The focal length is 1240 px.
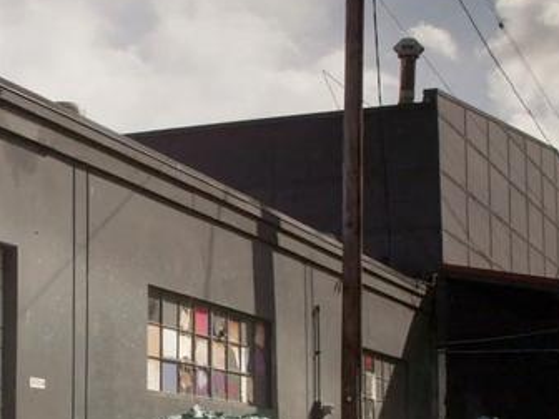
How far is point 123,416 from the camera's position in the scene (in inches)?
661

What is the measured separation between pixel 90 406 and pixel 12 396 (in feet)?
5.47

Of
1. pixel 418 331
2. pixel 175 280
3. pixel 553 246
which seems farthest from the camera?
pixel 553 246

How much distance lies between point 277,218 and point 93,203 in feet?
22.1

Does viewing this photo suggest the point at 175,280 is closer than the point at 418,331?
Yes

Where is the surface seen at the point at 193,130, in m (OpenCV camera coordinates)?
(-2.56, -2.35, 37.06)

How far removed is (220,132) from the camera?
121 ft

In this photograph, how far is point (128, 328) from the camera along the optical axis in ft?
57.1

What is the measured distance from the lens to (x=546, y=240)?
4674 centimetres

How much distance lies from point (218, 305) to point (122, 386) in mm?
4048

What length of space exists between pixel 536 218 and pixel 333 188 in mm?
13007

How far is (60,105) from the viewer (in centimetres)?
1665

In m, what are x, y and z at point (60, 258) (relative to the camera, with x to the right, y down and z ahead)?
(-2.82, 0.63, 15.85)

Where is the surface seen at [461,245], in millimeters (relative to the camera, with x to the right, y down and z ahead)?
(5035, 1009, 35174)

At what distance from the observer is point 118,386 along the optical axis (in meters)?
16.8

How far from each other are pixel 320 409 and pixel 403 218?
423 inches

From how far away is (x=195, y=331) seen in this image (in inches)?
781

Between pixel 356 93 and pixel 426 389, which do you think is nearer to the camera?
pixel 356 93

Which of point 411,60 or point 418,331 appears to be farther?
point 411,60

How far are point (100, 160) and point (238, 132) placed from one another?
19.6 metres

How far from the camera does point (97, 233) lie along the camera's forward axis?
1686 centimetres

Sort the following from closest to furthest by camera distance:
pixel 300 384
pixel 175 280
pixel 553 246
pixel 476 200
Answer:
pixel 175 280
pixel 300 384
pixel 476 200
pixel 553 246

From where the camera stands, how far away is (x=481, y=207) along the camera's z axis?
3813 cm
